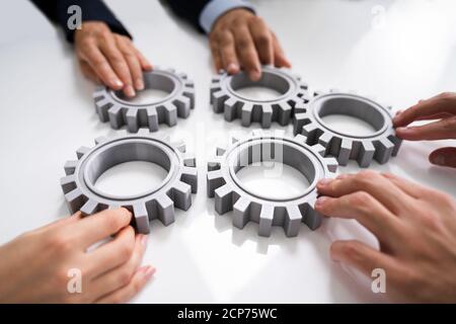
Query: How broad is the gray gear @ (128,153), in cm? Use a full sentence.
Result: The estimated width of the gray gear @ (128,153) is 14.0 cm.
